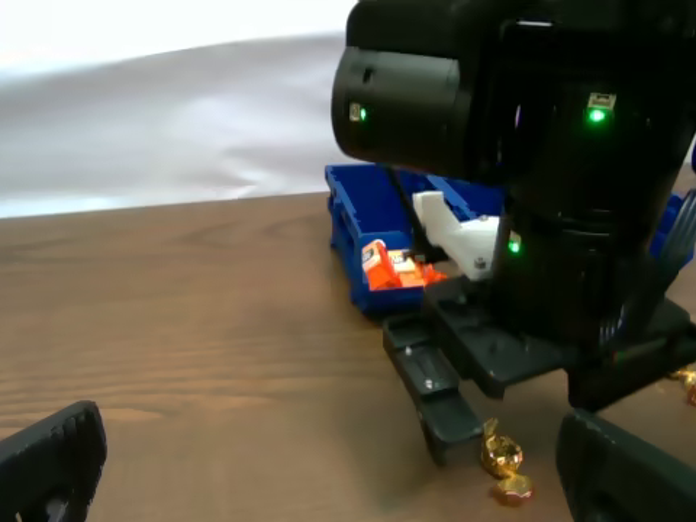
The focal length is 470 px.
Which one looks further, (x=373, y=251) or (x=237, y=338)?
(x=373, y=251)

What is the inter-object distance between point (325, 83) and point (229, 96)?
113 millimetres

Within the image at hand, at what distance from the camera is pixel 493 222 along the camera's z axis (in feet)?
0.877

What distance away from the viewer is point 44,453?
0.079 meters

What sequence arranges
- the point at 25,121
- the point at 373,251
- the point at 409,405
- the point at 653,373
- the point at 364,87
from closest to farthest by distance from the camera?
the point at 364,87
the point at 653,373
the point at 409,405
the point at 373,251
the point at 25,121

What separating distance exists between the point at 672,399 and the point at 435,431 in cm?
22.8

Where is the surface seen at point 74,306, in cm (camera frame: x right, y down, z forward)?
(-24.4, 4.1, 40.4)

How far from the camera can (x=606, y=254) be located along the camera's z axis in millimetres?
170

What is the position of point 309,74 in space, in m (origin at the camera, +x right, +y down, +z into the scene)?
(-0.045, -0.216, 0.544)

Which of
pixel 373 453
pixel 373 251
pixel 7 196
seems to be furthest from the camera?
pixel 7 196

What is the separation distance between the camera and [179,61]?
1.662 feet

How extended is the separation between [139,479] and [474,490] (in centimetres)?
19.3

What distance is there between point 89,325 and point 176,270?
0.332ft

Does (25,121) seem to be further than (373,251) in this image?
Yes

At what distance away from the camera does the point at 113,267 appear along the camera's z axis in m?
0.463

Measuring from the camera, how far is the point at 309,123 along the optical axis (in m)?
0.574

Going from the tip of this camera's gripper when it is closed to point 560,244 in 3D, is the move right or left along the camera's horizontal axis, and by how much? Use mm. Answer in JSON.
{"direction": "right", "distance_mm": 82}

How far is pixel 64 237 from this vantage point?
0.512 meters

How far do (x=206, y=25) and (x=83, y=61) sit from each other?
138 mm

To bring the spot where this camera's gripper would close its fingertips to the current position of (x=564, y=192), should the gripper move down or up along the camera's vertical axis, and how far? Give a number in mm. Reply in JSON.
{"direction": "up", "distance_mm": 60}

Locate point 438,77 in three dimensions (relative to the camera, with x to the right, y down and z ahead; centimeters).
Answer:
(3.2, -6.4, 16.7)

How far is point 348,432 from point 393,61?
222mm

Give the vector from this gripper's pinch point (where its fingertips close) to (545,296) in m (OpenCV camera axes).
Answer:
(0.083, -0.022, 0.092)

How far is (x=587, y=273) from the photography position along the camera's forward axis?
174mm

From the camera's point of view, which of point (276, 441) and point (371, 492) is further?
point (276, 441)

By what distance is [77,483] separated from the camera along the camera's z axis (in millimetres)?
89

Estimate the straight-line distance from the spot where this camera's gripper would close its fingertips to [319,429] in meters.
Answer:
0.218
